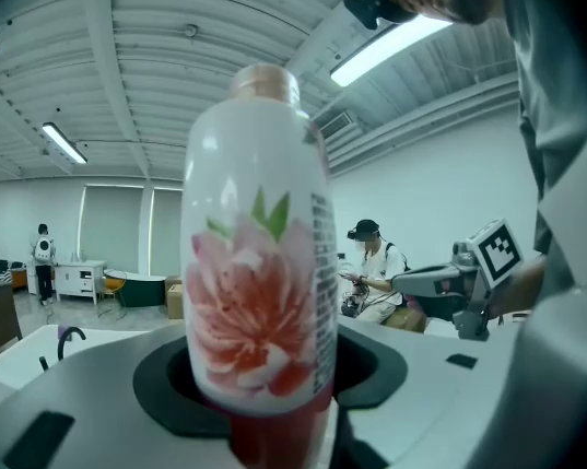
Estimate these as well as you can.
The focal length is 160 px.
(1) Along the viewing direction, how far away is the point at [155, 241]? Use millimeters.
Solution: The point at [155, 241] lies at roughly 2898 mm from the camera.
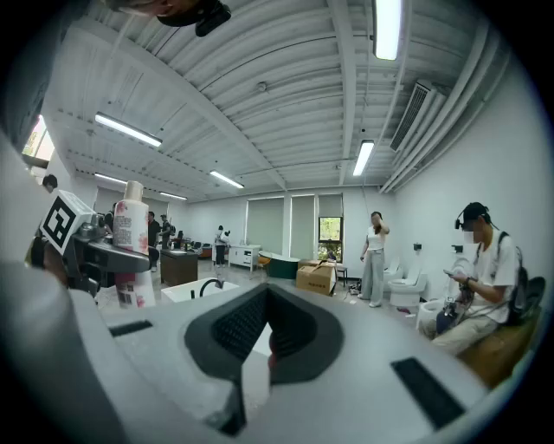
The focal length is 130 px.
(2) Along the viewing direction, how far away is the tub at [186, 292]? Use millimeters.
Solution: The tub at [186, 292] lies at roughly 1214 mm from the camera.
